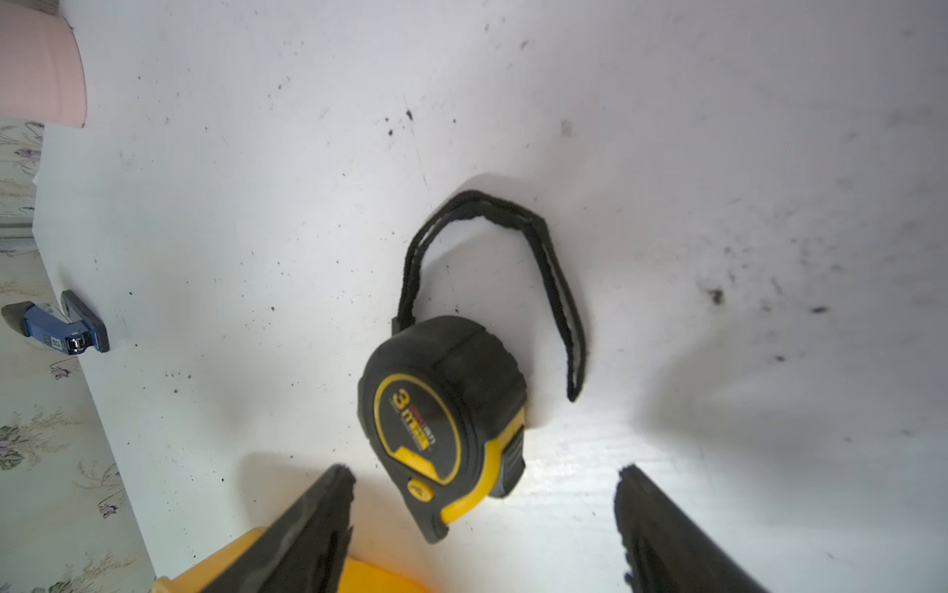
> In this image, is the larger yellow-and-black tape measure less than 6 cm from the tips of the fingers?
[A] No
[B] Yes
[B] Yes
